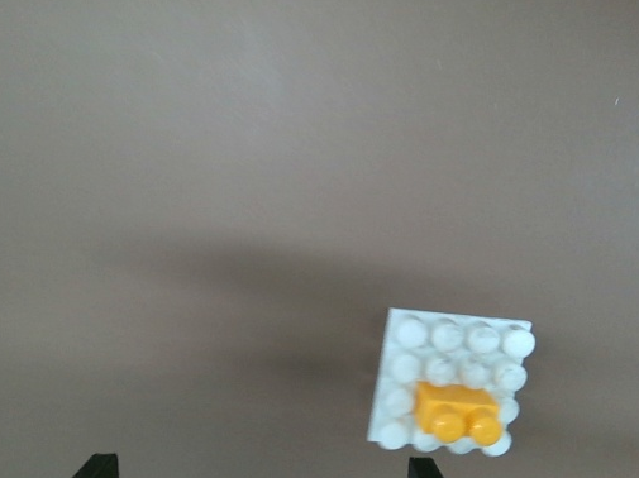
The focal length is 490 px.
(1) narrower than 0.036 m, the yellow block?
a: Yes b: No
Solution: b
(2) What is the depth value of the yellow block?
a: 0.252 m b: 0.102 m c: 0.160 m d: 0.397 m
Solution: d
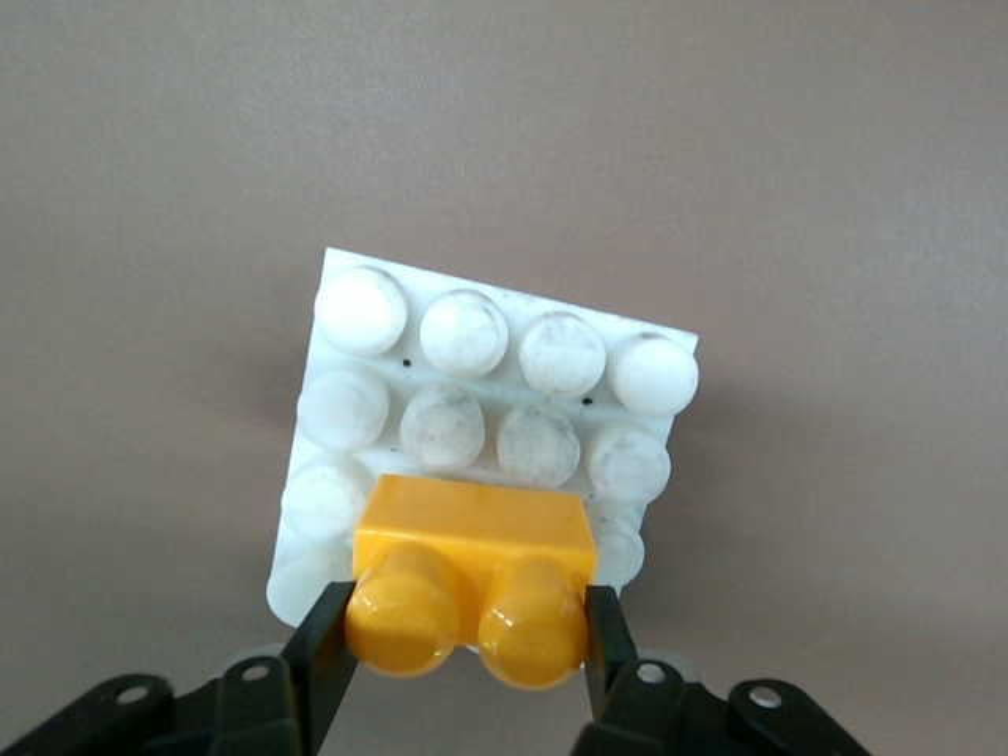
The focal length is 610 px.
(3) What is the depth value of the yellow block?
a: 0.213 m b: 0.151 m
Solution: b
